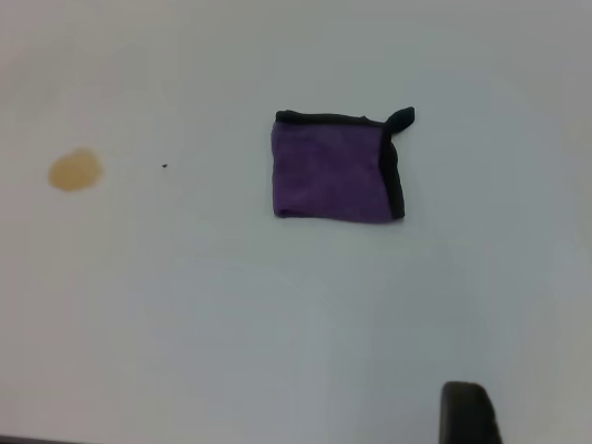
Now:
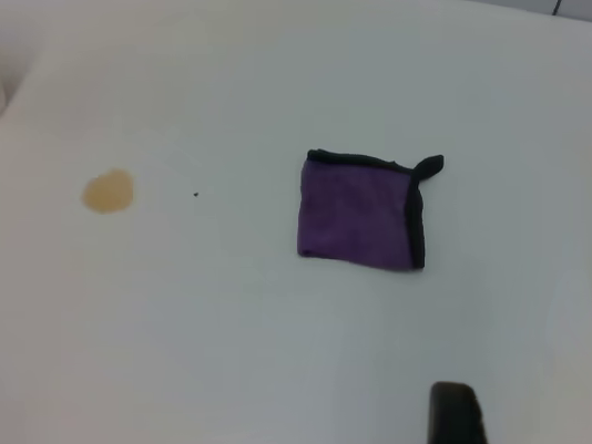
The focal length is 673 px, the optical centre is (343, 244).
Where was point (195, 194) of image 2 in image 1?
[164, 165]
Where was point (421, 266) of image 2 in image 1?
[401, 216]
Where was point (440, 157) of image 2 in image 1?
[411, 110]
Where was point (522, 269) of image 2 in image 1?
[503, 212]
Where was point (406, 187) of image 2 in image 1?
[378, 141]
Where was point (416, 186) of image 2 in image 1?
[389, 140]
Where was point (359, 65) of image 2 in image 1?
[322, 28]
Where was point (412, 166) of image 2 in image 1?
[384, 120]
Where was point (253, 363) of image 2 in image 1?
[237, 326]
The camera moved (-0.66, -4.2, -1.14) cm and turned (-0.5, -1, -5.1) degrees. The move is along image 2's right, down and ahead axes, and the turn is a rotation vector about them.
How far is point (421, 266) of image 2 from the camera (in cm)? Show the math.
In image 1: (401, 216)
Lens distortion: small
Without the rotation = (401, 216) rotated by (0.5, 1, 5.1) degrees = (415, 216)
Shift in y = 216 - 266 = -50 px
Pixels from centre = 216 - 244 = -28 px
Depth = (focal length * move down - pixels from centre * move ahead) / shift = (673 * (-4.2) - (-28) * (-1.14)) / (-50) = (-2826.6 - 31.92) / (-50) = -2858.52 / (-50) = 57.2 cm
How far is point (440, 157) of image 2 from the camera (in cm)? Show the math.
In image 1: (411, 110)
Lens distortion: small
Without the rotation = (411, 110) rotated by (0.5, 1, 5.1) degrees = (435, 111)
Shift in y = 111 - 157 = -46 px
Pixels from centre = 111 - 244 = -133 px
Depth = (focal length * move down - pixels from centre * move ahead) / shift = (673 * (-4.2) - (-133) * (-1.14)) / (-46) = (-2826.6 - 151.62) / (-46) = -2978.22 / (-46) = 64.7 cm
